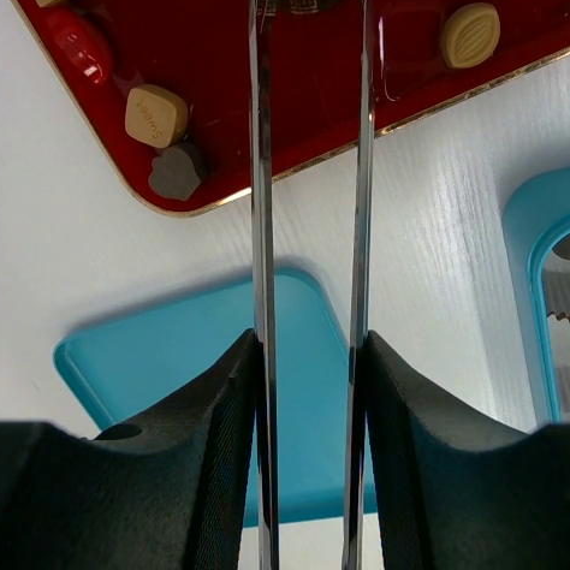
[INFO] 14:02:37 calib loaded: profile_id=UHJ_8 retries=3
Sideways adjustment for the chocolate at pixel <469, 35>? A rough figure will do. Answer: The side-to-side move that centers the gripper on the chocolate at pixel <469, 35> is 61 mm to the right.
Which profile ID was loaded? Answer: The loaded profile ID was UHJ_8.
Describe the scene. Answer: A gripper with two long, shiny metal fingers reaches over a pale surface. At the top is a gold-rimmed container holding several small chocolate-like pieces, some tan, one dark brown and one glossy red. Below it lies an empty-looking blue tray, and another blue container is partly visible at the right edge.
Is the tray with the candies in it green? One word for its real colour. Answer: Red
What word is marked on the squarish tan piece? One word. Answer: Sweet
